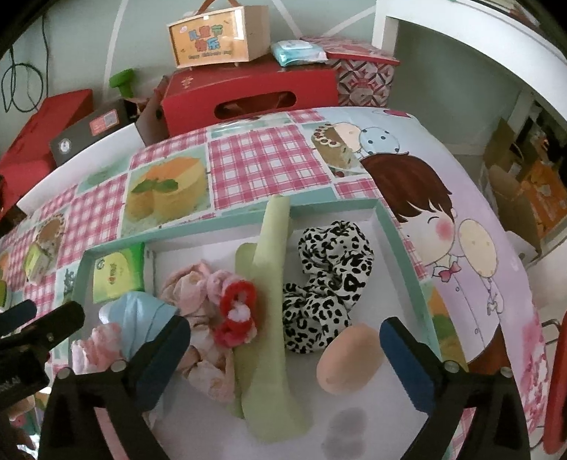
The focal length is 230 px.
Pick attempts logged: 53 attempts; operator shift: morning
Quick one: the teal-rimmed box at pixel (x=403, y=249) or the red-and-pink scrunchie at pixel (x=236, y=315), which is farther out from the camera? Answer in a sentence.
The teal-rimmed box is further.
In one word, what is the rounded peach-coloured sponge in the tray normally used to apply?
Makeup
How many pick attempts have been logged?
53 pick attempts have been logged.
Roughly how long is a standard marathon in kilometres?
A standard marathon is about 42 kilometres long.
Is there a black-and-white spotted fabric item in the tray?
Yes, a black-and-white spotted fabric item is in the tray.
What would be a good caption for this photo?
A gripper reaches over a tray of scrunchies, cloths and a sponge on a colourful tablecloth.
